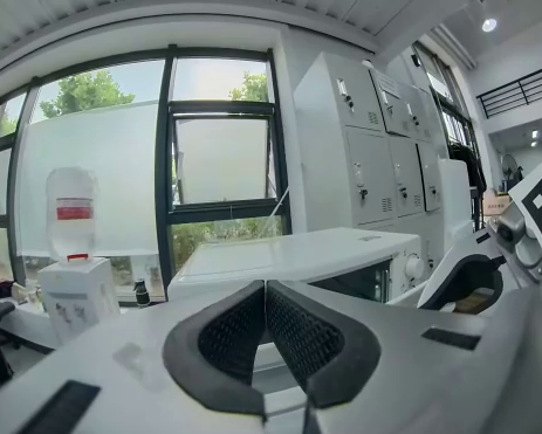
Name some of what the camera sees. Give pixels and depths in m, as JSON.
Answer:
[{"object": "oven", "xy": [293, 254], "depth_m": 0.287}]

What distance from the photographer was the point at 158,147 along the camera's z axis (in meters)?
1.030

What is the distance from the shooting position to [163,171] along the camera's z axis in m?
1.050

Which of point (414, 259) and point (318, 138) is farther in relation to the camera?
point (318, 138)

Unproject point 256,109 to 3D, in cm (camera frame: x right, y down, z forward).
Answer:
(-10.8, -87.5, 127.6)

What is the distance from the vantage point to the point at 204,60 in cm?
116.0

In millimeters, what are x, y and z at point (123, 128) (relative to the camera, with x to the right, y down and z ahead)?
(-1140, -660, 1001)

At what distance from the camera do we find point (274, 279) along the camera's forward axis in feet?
0.696

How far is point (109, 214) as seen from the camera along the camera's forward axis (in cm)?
102.2

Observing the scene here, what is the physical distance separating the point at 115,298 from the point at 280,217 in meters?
1.240

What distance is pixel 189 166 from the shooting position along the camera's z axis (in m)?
1.258

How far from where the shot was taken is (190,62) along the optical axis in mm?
1125

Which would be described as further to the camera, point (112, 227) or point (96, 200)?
point (112, 227)

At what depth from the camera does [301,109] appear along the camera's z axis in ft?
3.248

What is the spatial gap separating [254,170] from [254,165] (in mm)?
39

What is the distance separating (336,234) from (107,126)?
170.4 cm

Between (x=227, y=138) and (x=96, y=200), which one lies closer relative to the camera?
(x=96, y=200)

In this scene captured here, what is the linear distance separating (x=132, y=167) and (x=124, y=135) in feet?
0.940
